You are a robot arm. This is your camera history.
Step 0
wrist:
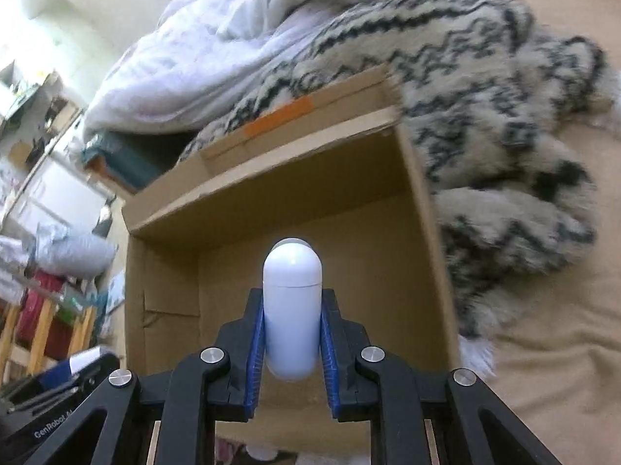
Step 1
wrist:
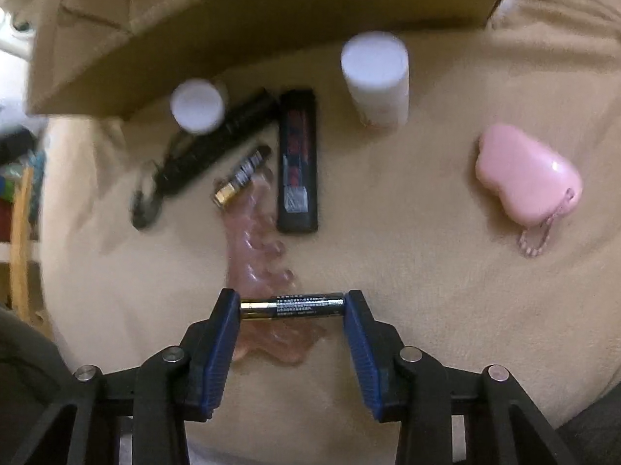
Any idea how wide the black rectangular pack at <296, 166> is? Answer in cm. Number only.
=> 2
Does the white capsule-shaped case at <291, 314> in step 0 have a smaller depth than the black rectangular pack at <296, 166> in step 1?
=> Yes
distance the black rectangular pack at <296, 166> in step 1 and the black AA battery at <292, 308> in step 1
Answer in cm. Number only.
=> 7
